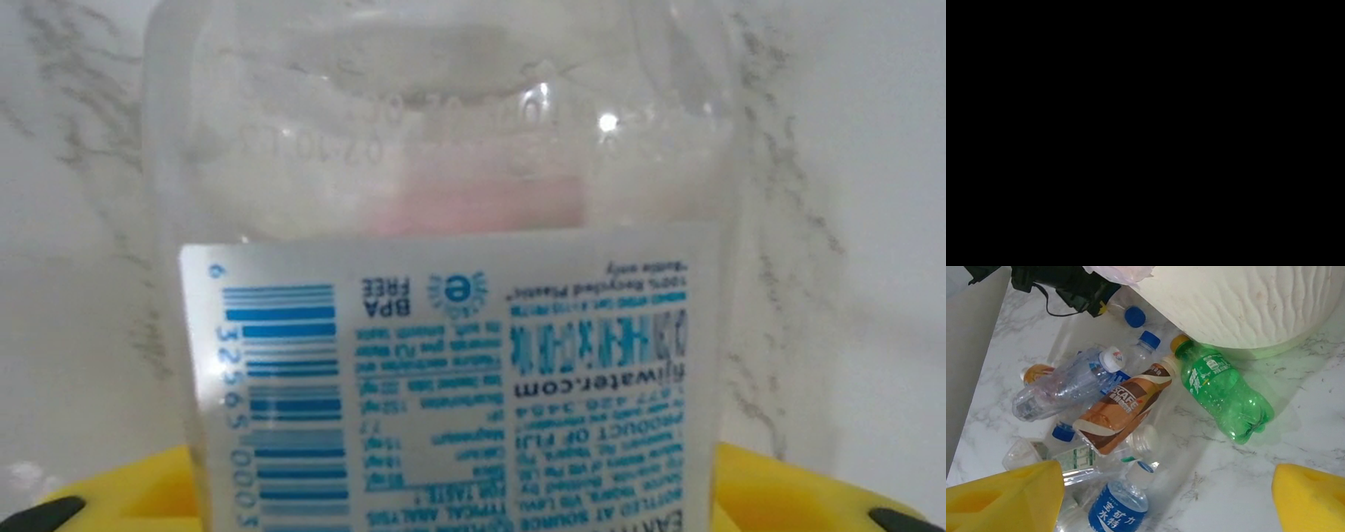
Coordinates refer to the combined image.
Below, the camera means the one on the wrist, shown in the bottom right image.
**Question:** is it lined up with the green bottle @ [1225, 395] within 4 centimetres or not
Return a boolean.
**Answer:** False

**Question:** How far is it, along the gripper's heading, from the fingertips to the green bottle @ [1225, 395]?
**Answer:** Roughly 19.5 centimetres.

